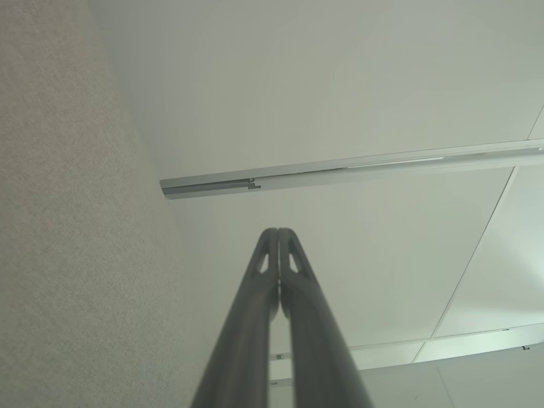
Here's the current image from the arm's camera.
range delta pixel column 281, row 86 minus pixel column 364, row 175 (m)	-0.147
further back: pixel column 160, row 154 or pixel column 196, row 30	pixel column 160, row 154
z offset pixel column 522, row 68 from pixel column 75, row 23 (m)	0.342
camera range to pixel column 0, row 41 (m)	0.175
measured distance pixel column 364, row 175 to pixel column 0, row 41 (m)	0.721
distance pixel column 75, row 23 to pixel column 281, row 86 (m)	0.414
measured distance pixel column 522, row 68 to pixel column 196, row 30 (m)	0.714
